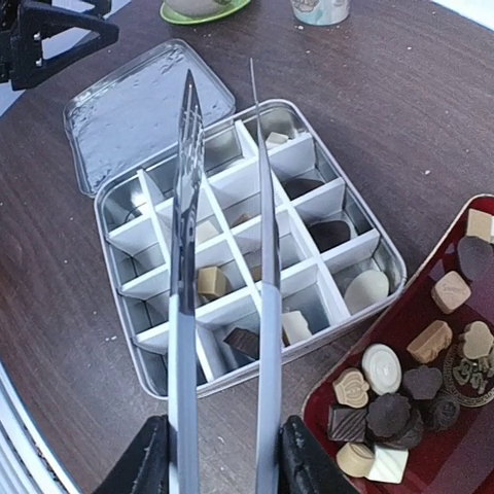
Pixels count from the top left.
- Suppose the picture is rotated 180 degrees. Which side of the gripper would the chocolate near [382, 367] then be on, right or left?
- Left.
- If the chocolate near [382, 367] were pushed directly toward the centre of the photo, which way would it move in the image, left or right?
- Left.
